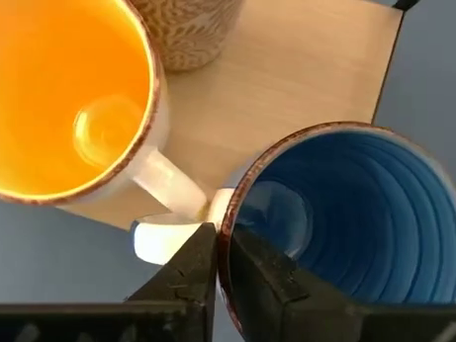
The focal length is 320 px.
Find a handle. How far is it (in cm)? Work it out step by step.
Pixel: (161, 178)
Edge pixels: (160, 203), (184, 174)
Span in the image = √((184 - 160)² + (203 - 174)²) = 38 px
True span ≈ 1.5 cm
Depth = focal length · true span / span in the image = 320 · 1.5 / 38 = 12.6 cm
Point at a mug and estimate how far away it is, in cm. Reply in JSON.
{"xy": [343, 194], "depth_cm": 13.6}
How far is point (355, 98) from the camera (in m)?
0.212
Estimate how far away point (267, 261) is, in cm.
7.6
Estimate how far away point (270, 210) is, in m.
0.160
